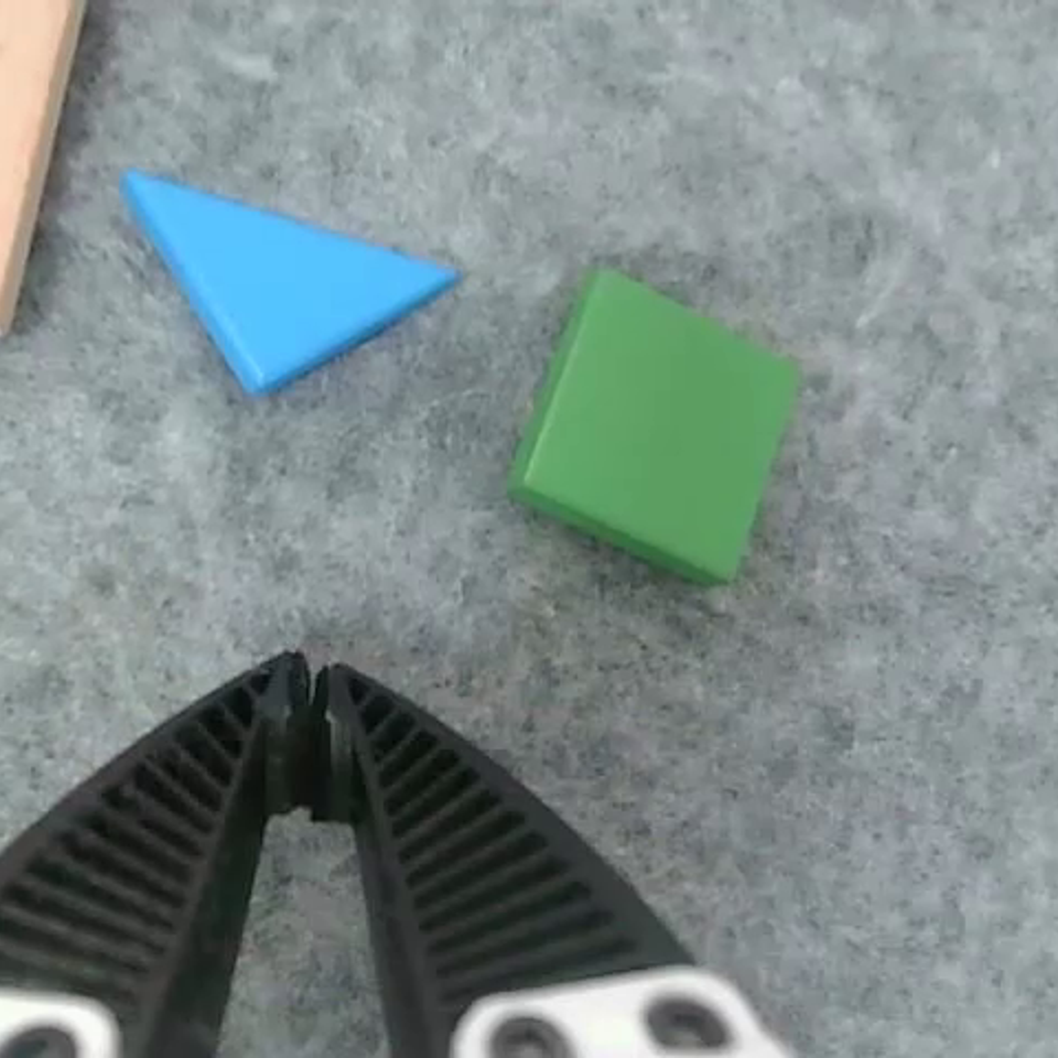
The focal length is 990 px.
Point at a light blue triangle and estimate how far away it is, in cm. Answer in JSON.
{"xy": [283, 287], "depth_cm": 13.7}
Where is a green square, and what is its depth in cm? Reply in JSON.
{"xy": [657, 426], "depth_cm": 14.4}
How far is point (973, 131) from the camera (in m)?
0.174
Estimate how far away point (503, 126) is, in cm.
15.6
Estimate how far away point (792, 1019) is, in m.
0.149
